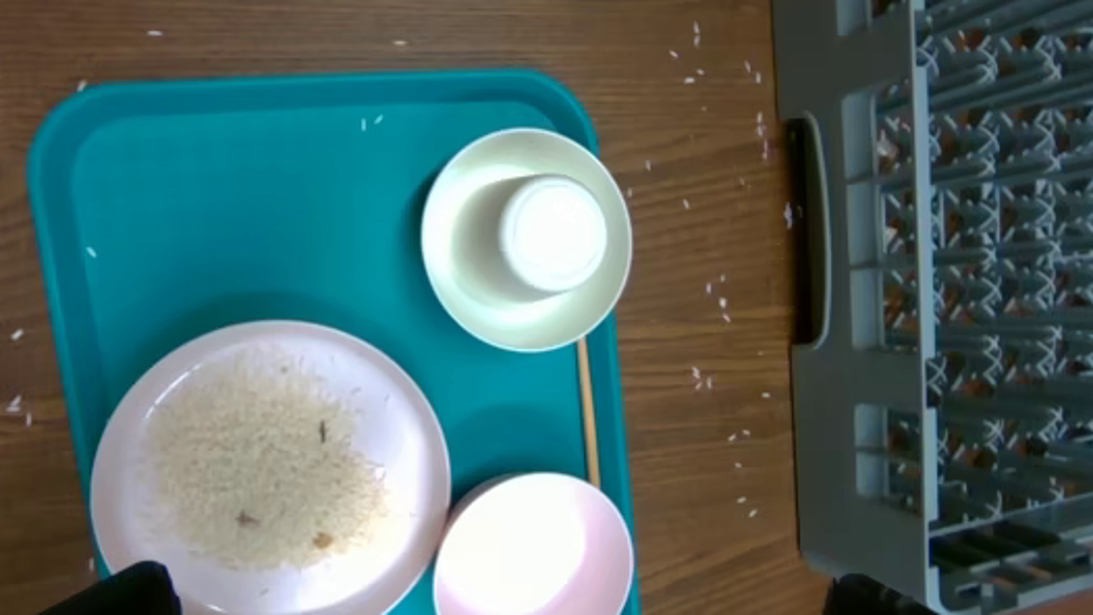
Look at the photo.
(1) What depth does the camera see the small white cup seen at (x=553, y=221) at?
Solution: about 12.8 in
